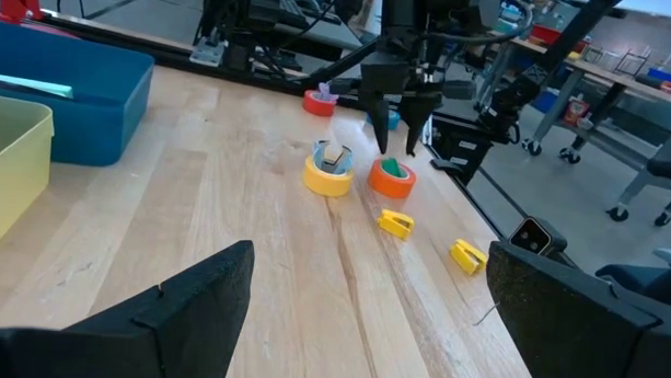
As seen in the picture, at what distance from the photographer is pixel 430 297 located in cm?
33.0

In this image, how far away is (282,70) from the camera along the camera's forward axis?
72.0cm

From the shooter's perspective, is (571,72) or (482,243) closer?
(482,243)

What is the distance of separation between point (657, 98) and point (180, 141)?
3681mm

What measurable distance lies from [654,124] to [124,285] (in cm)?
427.0

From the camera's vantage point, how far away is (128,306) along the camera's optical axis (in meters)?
0.066

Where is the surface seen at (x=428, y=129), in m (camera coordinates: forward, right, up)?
(0.707, 0.185, 0.118)

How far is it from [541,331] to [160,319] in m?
0.080

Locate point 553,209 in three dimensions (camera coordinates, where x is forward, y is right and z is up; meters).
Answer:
(2.659, 1.645, -0.157)

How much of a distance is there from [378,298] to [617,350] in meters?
0.258

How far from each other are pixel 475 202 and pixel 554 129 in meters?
3.998

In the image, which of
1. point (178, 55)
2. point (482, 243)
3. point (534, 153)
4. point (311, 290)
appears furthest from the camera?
point (534, 153)

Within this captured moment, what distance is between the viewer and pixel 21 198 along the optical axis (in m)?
0.266

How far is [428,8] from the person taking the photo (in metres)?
0.391

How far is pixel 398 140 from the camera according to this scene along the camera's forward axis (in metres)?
0.656

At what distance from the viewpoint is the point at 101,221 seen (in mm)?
291

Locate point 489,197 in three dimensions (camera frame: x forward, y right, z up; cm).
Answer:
(256.8, 112.1, -6.4)

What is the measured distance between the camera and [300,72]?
79.7cm

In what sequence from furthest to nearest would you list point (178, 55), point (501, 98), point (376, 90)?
point (501, 98)
point (178, 55)
point (376, 90)

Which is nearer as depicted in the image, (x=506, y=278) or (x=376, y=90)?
(x=506, y=278)

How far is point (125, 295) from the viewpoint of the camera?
0.243m

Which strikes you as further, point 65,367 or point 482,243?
point 482,243
